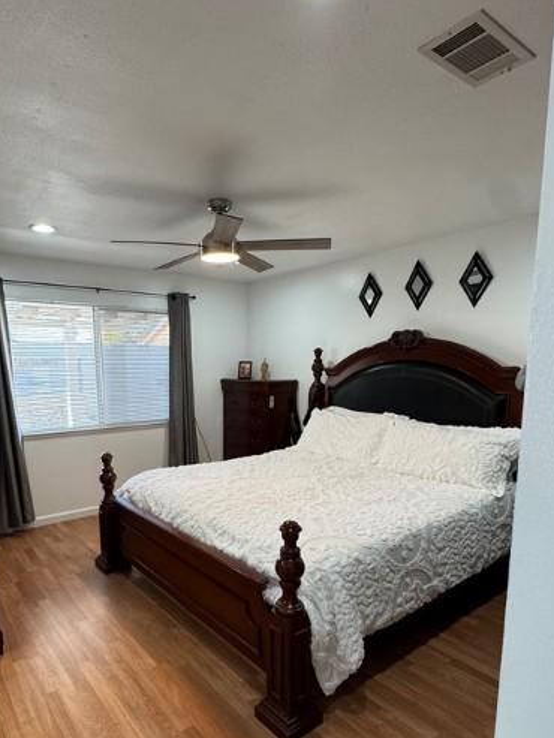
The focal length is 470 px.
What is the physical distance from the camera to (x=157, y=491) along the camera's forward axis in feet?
8.89

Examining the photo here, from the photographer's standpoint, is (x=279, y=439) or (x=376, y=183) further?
(x=279, y=439)

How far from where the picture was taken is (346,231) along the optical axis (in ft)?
11.8

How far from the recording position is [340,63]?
1.64m

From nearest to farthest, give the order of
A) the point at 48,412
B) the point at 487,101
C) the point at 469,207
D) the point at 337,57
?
the point at 337,57, the point at 487,101, the point at 469,207, the point at 48,412

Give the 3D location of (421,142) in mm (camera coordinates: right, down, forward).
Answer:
(592, -925, 2250)

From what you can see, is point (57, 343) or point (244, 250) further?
point (57, 343)

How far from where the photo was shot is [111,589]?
2747mm

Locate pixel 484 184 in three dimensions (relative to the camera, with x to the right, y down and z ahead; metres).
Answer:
(1.08, -0.94, 2.84)

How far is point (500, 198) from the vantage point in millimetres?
3079

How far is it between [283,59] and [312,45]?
0.10 meters

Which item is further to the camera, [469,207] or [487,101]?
[469,207]

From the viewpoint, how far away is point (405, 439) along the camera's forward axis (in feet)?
11.3

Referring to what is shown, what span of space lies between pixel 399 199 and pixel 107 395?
302cm

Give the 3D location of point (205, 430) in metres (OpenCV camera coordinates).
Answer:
(-0.82, 0.73, 5.15)

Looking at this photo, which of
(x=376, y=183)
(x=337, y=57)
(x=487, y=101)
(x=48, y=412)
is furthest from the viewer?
(x=48, y=412)

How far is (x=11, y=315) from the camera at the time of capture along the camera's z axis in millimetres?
3871

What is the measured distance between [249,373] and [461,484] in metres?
2.88

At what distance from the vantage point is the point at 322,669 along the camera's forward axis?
173 centimetres

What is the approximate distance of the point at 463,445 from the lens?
308 cm

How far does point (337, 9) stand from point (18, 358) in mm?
3555

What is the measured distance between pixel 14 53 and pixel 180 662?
96.1 inches

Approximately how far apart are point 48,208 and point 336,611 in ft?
8.76
